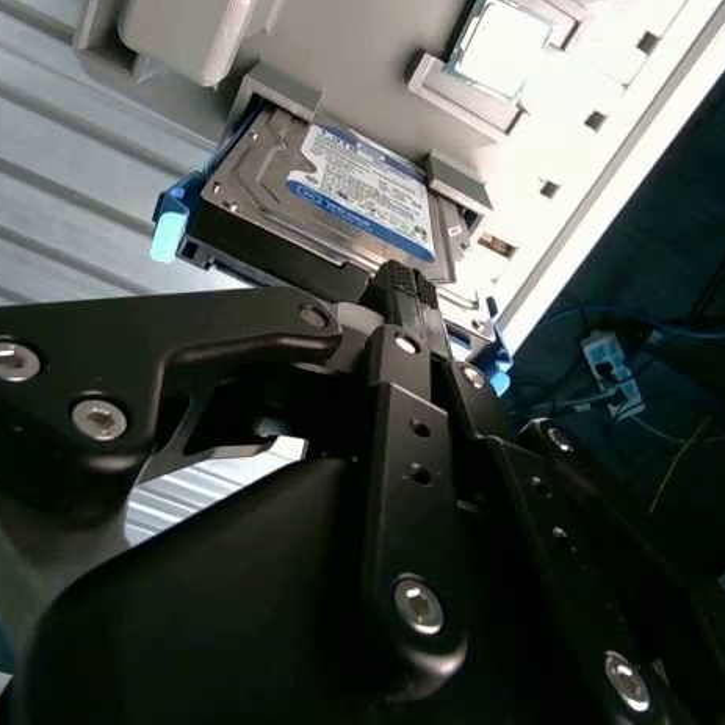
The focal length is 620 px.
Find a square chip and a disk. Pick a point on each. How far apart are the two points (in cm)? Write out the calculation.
Square chip: pixel (506, 44), depth ≈ 27.5 cm
Disk: pixel (335, 185), depth ≈ 22.9 cm
Difference across the image ≈ 10.6 cm
Depth difference = 27.5 - 22.9 = 4.6 cm
Total distance = √(difference across the image² + depth difference²) = √(10.6² + 4.6²) = 11.6 cm
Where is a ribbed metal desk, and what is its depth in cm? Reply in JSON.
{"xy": [22, 179], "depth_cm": 33.4}
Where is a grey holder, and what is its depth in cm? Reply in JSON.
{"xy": [179, 21], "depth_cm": 16.0}
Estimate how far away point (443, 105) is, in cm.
29.1
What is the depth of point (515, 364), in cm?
136.3
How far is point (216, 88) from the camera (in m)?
0.302
